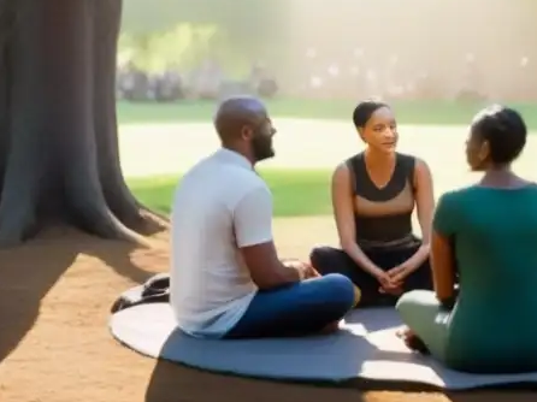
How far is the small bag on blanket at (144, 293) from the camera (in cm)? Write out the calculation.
Endpoints: (112, 304), (169, 291)
Actual size ≈ 34.4 cm
Apparent size = √((169 - 112)² + (304 - 291)²) = 58 px
Focal length ≈ 1400 px
Depth = focal length · actual size / apparent size = 1400 · 34.4 / 58 = 830.3 cm
